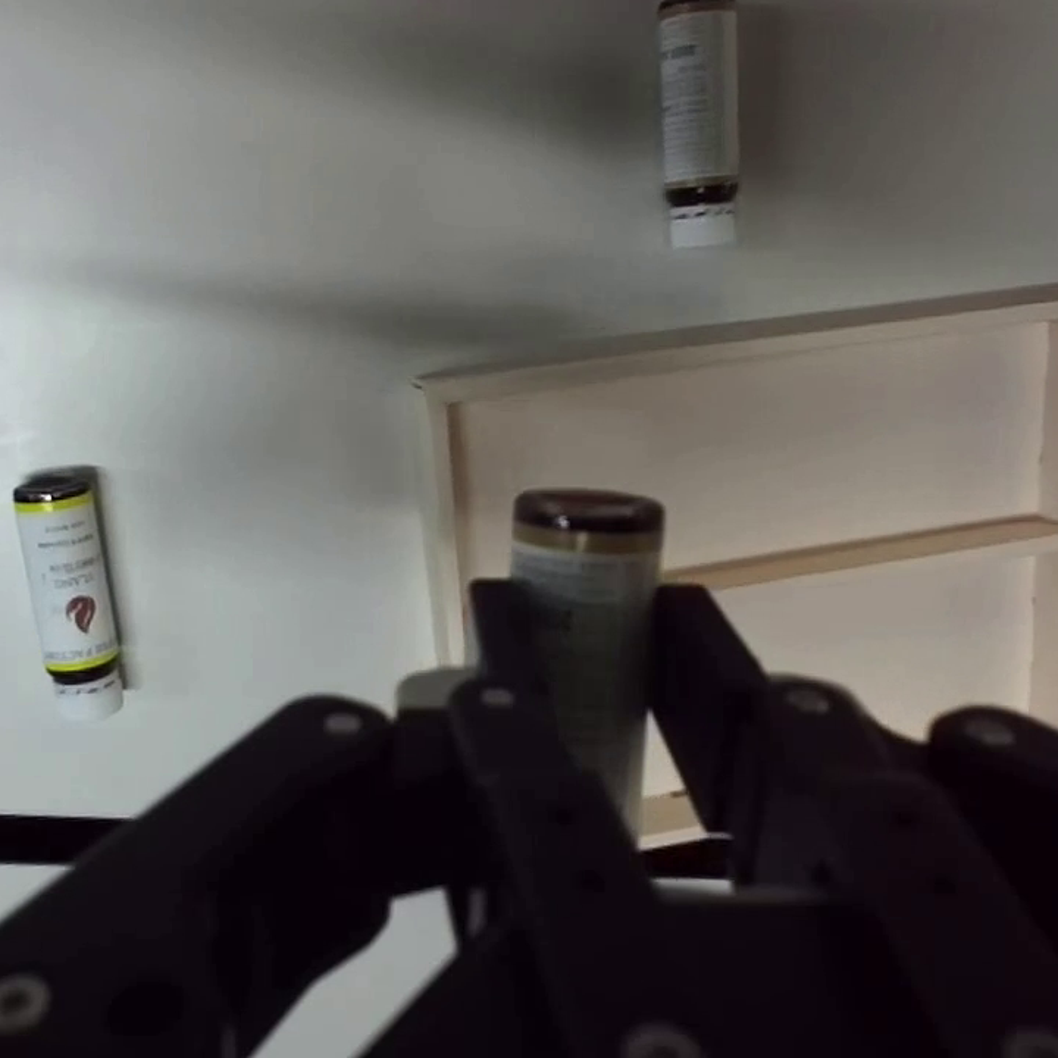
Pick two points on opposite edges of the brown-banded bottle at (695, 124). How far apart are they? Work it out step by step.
Real size: about 2.4 cm
Edges: (661, 125), (737, 123)
Size in the image = sqrt((737 - 661)^2 + (125 - 123)^2) = 76 px
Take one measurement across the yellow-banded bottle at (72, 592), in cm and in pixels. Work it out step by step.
Real size: about 2.6 cm
Edges: (31, 599), (114, 587)
Size in the image = sqrt((114 - 31)^2 + (599 - 587)^2) = 84 px
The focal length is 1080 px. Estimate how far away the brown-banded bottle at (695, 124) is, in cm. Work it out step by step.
Distance = focal length * real size / size in the image = 1080 * 2.4 / 76 = 34.1 cm
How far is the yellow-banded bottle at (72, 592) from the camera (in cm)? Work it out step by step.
Distance = focal length * real size / size in the image = 1080 * 2.6 / 84 = 33.4 cm
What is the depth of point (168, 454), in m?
0.36
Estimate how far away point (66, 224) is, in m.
0.34
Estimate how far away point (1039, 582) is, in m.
0.43
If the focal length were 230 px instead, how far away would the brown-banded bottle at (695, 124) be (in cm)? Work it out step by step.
Distance = focal length * real size / size in the image = 230 * 2.4 / 76 = 7.3 cm
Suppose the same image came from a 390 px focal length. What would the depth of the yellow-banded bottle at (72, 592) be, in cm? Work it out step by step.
Distance = focal length * real size / size in the image = 390 * 2.6 / 84 = 12.1 cm
